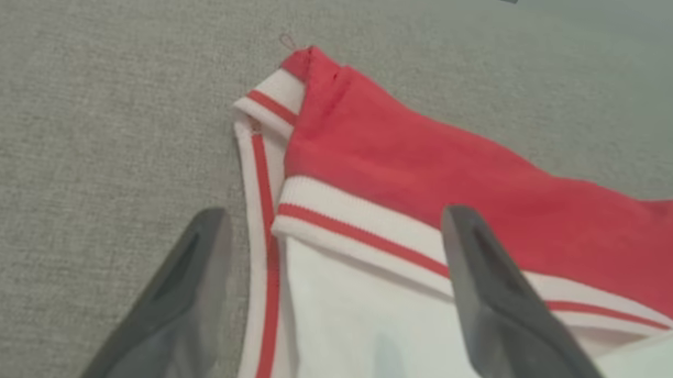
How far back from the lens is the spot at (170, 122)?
roughly 7 in
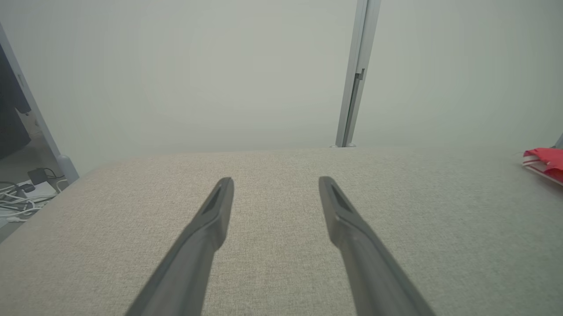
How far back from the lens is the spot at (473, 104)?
roughly 31 in
